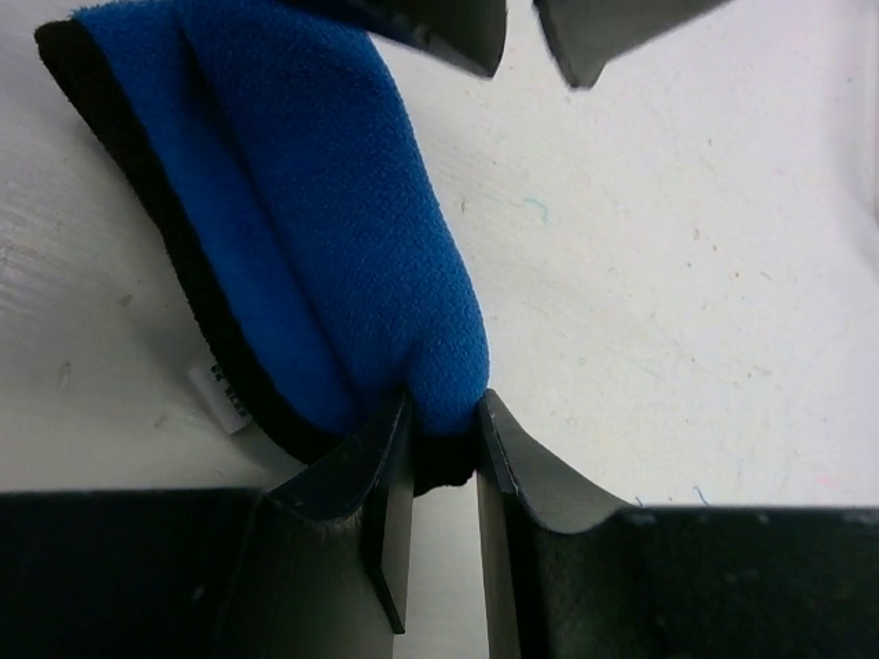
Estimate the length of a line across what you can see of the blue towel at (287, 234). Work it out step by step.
Real size ≈ 6.9 cm
Endpoints: (186, 293), (419, 158)
Apparent size = sqrt((419 - 186)^2 + (293 - 158)^2) = 269 px
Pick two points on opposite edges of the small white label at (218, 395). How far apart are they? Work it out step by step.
Real size ≈ 2.0 cm
Endpoints: (199, 365), (240, 428)
Apparent size = sqrt((240 - 199)^2 + (428 - 365)^2) = 75 px
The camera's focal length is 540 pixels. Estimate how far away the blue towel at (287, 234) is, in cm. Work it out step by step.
Distance from the camera = focal length * real size / apparent size = 540 * 6.9 / 269 = 13.9 cm
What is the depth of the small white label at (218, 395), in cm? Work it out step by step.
Distance from the camera = focal length * real size / apparent size = 540 * 2.0 / 75 = 14.4 cm
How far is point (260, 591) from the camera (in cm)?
4.5
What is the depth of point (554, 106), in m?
0.24
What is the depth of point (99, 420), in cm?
12.9
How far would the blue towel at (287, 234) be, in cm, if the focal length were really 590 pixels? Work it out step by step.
Distance from the camera = focal length * real size / apparent size = 590 * 6.9 / 269 = 15.1 cm
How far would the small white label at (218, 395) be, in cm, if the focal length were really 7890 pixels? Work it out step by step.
Distance from the camera = focal length * real size / apparent size = 7890 * 2.0 / 75 = 210.4 cm
